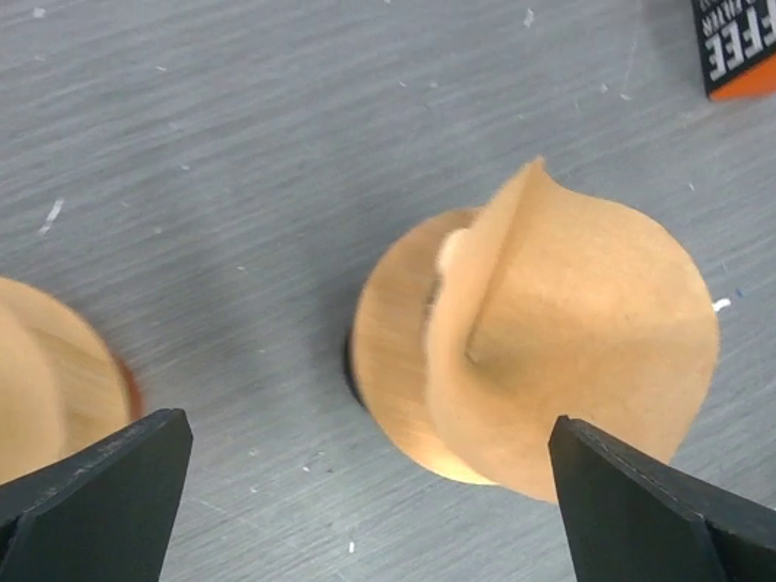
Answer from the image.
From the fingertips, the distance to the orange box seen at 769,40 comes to 42.4 cm.
